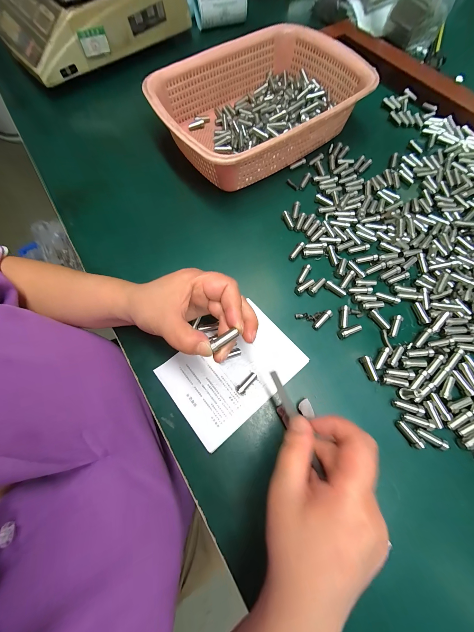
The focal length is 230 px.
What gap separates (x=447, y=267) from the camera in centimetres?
28.1

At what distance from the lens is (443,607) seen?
247 millimetres

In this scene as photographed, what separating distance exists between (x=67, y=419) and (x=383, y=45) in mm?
854

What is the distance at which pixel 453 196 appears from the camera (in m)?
0.328

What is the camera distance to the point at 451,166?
1.144 feet

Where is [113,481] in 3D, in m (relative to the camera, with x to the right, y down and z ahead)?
(-0.098, 0.132, 0.182)

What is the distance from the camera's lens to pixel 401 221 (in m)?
0.306

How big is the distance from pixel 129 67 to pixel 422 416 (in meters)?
0.767

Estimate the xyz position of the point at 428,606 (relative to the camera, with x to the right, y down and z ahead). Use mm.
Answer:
(213, 323, 256)

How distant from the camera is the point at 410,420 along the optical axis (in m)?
0.232

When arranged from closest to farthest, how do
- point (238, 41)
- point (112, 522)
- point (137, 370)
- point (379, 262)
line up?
point (112, 522) < point (137, 370) < point (379, 262) < point (238, 41)

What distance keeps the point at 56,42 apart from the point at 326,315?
25.43 inches

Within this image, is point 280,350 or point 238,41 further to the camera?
point 238,41

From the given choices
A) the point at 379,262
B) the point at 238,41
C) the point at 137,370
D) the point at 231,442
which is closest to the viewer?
the point at 231,442

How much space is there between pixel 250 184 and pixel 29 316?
31.8 centimetres

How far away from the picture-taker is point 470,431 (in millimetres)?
226

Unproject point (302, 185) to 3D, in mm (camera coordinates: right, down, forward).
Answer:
(99, -196, 346)

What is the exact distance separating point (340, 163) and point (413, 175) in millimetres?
110

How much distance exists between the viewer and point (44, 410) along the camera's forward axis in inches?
6.86

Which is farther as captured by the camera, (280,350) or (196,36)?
(196,36)

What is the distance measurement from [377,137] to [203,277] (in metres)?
0.418

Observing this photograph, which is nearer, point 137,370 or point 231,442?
point 231,442

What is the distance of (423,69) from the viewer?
1.420 ft
